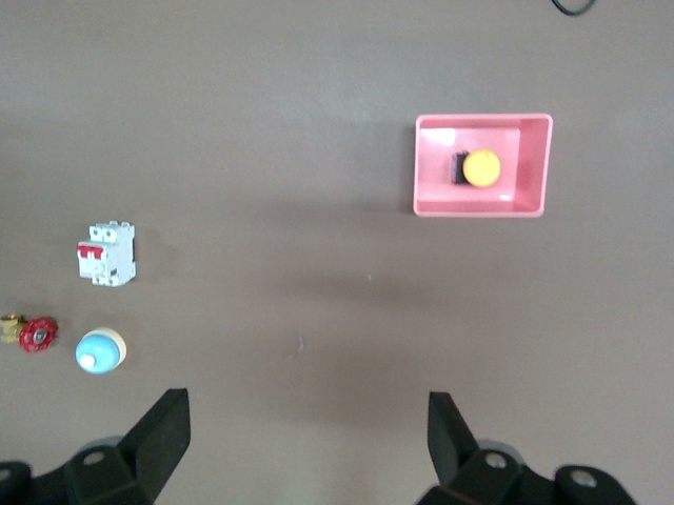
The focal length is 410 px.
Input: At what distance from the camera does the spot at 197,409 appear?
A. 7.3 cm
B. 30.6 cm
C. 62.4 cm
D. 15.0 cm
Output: C
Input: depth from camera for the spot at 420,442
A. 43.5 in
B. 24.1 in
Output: B
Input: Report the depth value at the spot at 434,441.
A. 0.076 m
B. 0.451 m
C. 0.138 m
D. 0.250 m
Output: C
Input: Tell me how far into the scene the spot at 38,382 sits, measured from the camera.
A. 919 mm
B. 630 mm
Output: B
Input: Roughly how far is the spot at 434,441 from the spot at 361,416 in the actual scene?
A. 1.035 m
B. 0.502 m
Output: B
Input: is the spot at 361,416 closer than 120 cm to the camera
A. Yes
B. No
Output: A
